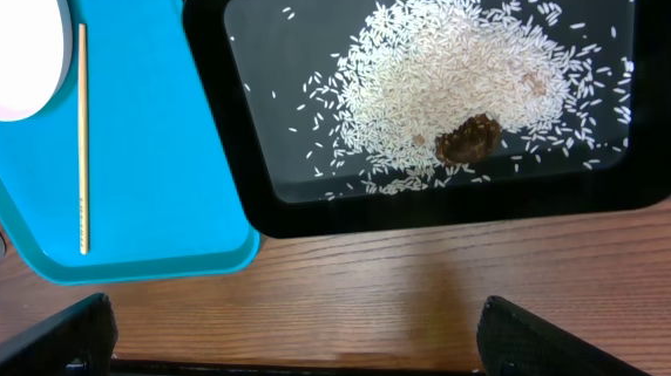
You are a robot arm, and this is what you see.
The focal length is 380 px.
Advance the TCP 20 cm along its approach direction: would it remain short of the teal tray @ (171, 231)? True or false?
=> true
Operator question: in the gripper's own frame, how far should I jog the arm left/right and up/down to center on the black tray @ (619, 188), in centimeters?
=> right by 20.7 cm; down by 3.5 cm
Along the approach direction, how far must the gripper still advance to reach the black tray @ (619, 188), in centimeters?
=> 14.6 cm
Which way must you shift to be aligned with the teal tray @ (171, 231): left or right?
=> left
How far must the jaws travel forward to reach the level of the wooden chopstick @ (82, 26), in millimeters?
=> 254 mm
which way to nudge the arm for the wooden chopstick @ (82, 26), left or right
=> left
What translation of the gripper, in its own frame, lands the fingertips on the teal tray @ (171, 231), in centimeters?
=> left by 12.1 cm; down by 13.1 cm; forward by 24.2 cm
